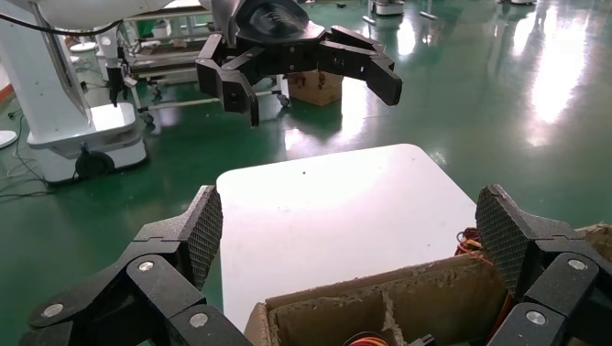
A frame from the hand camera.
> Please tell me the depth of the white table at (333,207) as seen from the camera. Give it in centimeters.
Looks like 91.5 cm.
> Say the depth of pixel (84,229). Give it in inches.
About 74.2 in from the camera.
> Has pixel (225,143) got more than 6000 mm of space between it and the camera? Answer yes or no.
No.
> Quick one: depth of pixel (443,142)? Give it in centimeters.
That's 237.3 cm.
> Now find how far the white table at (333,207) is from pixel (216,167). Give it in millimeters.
Roughly 1510 mm.
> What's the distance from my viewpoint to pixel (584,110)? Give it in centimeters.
I'd estimate 263.2 cm.
